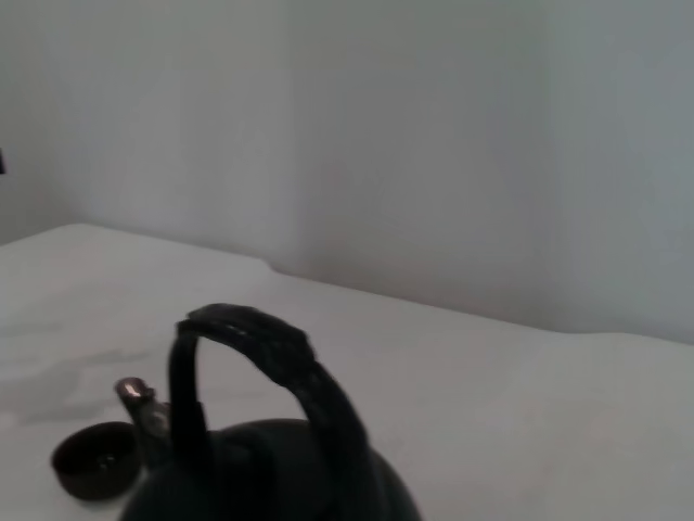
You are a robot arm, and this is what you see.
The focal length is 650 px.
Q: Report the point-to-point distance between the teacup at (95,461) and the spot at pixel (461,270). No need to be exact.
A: 362 millimeters
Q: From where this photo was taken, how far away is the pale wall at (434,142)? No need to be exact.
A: 600 millimeters
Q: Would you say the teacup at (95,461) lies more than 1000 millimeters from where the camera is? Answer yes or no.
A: no
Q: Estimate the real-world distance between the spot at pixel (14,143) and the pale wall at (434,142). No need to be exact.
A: 752 millimeters
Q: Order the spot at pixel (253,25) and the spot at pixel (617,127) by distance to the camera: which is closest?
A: the spot at pixel (617,127)
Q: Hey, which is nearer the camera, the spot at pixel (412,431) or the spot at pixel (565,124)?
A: the spot at pixel (412,431)
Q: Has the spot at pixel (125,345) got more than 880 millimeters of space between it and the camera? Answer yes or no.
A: no
